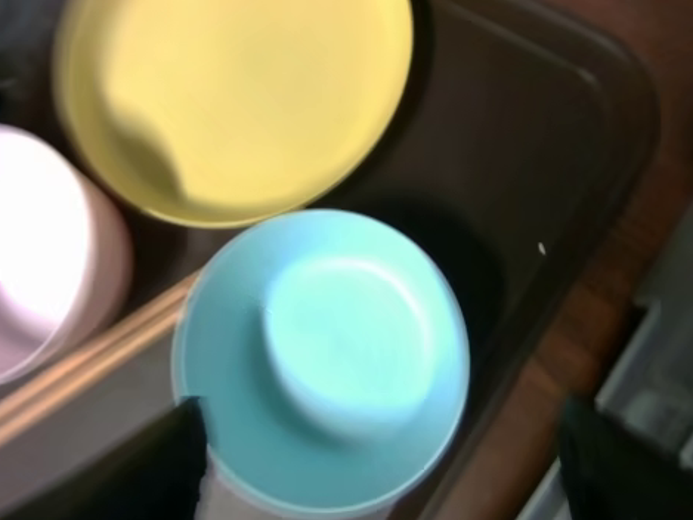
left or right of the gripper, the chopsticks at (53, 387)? Left
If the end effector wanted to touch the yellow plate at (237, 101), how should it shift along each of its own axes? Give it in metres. 0.071 metres to the left, then 0.043 metres up, then 0.189 metres forward
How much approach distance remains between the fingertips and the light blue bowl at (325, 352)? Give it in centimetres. 11.9 centimetres
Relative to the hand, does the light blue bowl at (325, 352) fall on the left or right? Left
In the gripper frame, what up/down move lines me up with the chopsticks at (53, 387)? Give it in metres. 0.091 metres down
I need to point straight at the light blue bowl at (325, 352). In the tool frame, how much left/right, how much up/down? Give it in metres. 0.023 metres to the left, then 0.064 metres down
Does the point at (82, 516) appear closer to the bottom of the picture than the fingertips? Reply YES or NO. YES
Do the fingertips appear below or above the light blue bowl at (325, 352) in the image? Below
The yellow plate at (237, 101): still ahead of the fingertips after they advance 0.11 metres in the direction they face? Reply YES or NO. YES
